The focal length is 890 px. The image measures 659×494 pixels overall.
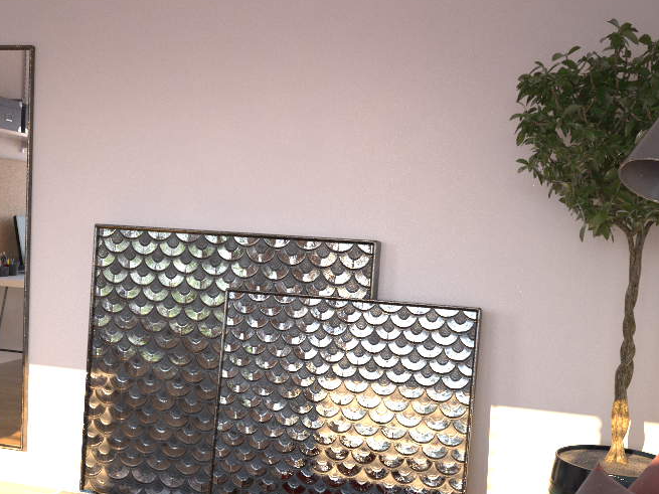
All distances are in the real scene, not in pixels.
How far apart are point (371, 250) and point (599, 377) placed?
100 centimetres

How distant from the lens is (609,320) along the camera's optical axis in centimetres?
343

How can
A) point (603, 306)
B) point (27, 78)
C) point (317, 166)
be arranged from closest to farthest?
1. point (603, 306)
2. point (317, 166)
3. point (27, 78)

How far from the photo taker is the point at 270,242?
367 centimetres

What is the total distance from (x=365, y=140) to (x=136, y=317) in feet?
4.03

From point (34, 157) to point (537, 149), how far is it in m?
2.27

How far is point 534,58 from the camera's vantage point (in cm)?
348

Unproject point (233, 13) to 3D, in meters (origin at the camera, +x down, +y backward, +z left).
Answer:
(-0.97, -3.77, 0.40)

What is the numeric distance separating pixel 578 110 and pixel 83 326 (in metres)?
2.29

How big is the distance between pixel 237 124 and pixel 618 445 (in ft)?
6.40

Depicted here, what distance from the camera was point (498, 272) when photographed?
353cm

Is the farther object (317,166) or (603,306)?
(317,166)

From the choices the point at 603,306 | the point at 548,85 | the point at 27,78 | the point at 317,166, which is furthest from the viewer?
the point at 27,78

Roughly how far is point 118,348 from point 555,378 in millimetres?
1826

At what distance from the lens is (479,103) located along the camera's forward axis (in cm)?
353

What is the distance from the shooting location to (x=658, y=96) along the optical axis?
2.71 metres

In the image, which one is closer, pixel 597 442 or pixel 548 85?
pixel 548 85

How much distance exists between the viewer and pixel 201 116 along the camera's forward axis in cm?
381

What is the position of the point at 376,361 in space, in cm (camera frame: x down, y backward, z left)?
(45, -346, -18)

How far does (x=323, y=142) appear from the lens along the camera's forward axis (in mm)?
3686

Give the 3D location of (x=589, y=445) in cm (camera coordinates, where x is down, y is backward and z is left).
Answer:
(73, -328, -95)

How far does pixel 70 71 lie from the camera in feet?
13.0

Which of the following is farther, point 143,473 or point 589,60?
point 143,473
